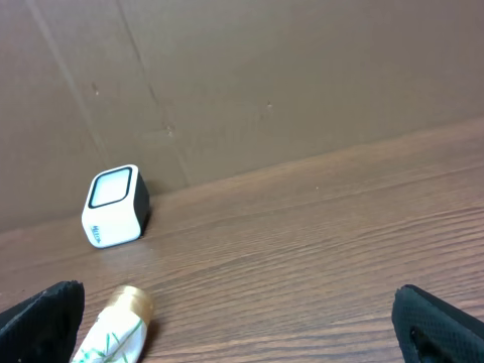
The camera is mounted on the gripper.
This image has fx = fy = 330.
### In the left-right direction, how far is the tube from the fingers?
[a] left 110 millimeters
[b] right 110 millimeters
a

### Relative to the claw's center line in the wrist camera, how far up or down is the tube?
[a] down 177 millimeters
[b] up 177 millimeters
a

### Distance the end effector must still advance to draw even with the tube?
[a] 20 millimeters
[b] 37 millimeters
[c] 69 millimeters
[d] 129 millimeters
d

